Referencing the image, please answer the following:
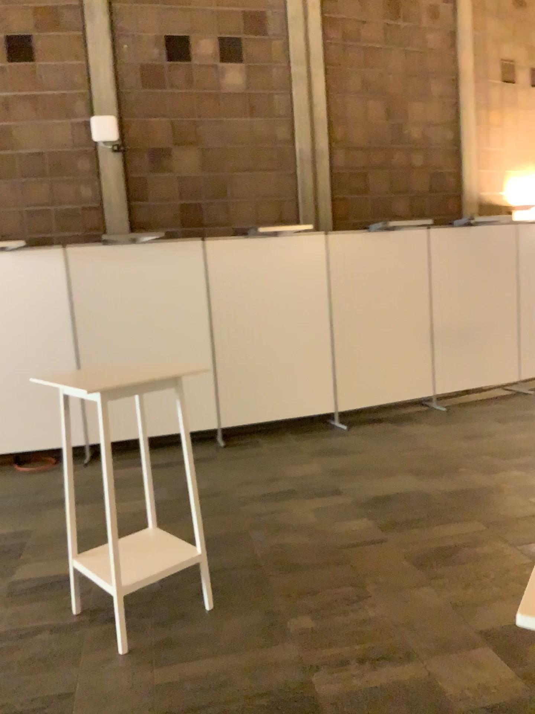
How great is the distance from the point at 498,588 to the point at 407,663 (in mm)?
724

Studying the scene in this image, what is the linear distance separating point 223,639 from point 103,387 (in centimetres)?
122

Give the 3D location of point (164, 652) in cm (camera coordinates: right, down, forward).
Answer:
(-43, 129, 256)

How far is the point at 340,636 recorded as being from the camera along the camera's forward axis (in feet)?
8.52

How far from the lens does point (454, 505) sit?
3889 mm

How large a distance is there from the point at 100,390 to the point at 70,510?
25.5 inches

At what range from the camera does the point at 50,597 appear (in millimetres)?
3055

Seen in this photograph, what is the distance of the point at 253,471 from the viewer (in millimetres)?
4840

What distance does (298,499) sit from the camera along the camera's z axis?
416 centimetres

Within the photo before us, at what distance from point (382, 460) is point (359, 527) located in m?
1.30

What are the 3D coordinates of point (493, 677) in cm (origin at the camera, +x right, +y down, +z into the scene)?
(86, 125, 228)

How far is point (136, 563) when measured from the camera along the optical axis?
2838 mm

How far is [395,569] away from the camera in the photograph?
3.12m

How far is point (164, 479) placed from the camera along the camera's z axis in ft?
15.4

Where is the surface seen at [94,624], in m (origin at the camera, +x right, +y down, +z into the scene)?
(-0.80, 1.28, 2.78)

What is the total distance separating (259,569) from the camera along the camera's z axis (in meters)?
3.21
